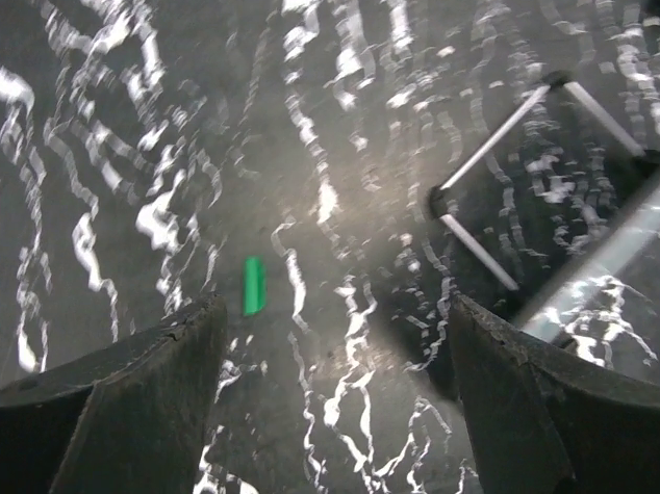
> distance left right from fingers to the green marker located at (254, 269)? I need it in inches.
Should be 2.5 inches left.
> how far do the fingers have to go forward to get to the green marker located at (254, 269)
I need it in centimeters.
Around 12.1 centimeters to go.
